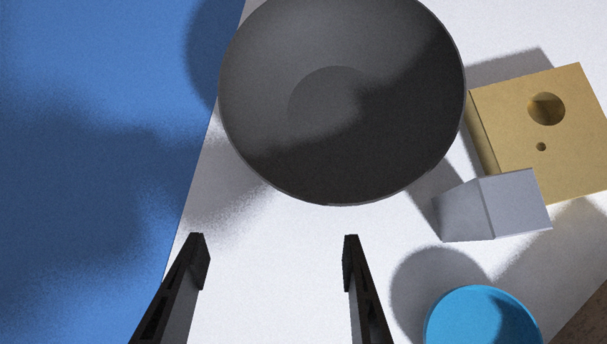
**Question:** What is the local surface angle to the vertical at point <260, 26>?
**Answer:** 17°

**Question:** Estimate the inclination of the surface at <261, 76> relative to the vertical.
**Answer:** 51°

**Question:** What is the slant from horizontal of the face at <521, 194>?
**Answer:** 0°

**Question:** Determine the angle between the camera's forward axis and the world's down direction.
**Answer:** 13°

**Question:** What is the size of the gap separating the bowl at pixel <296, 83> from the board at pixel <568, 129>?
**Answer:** 17 millimetres

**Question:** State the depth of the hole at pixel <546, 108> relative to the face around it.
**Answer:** 12 millimetres

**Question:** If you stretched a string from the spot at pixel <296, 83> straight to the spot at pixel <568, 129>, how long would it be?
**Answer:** 147 millimetres

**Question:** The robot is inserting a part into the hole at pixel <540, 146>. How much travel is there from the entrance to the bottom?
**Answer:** 3 millimetres

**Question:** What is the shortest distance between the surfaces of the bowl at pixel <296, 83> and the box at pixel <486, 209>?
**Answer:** 12 millimetres

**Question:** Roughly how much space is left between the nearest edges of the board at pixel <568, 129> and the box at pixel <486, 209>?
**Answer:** 11 millimetres

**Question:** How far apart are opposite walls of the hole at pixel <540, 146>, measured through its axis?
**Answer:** 5 millimetres

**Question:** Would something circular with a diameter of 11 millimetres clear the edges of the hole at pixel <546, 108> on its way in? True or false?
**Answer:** True

